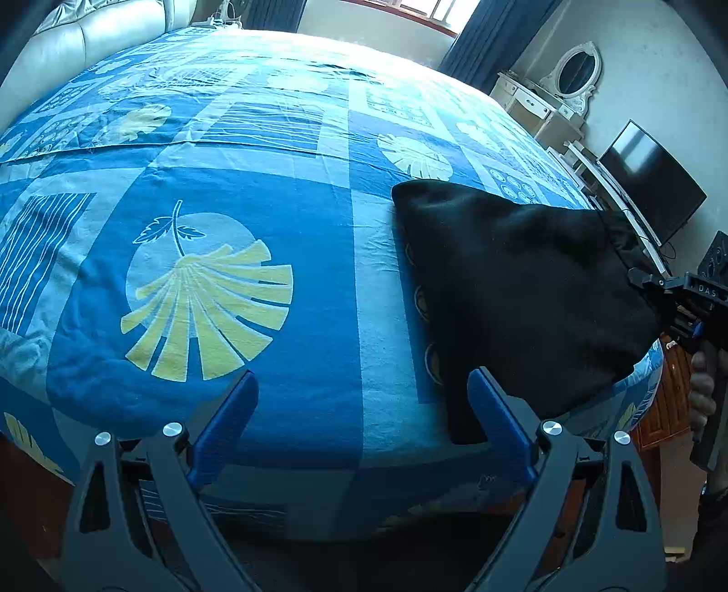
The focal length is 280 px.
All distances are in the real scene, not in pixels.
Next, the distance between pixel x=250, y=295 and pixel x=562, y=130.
268.2 centimeters
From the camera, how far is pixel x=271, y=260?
19.3 centimeters
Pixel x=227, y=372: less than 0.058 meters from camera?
no
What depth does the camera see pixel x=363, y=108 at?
42.4 centimeters
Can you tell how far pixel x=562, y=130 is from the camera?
161.3 centimeters
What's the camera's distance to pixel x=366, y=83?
54.6 centimeters
